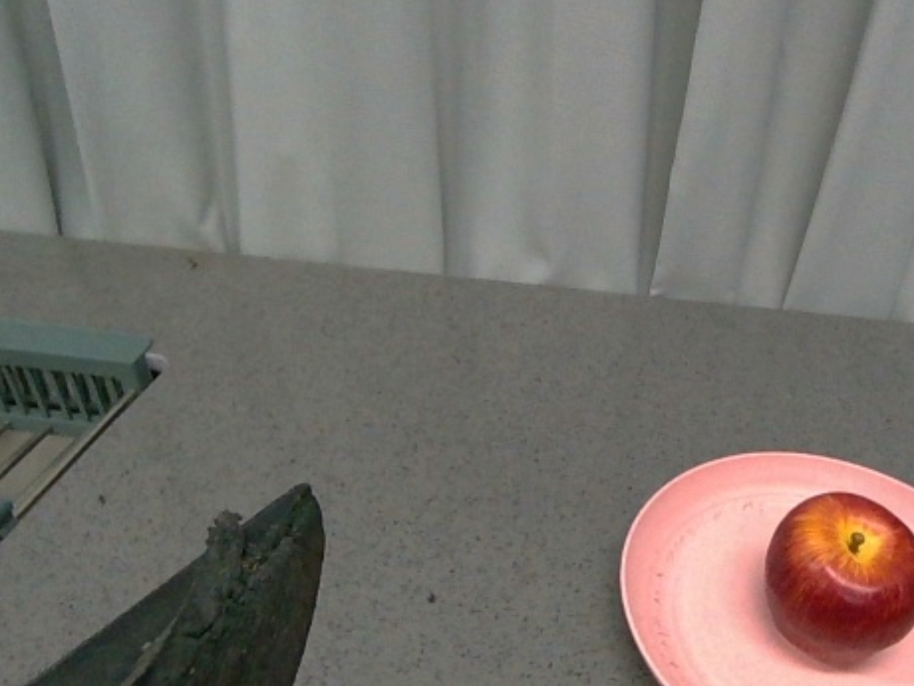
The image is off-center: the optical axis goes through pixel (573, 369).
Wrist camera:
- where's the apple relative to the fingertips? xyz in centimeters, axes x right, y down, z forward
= 12.3, 7.8, 28.4
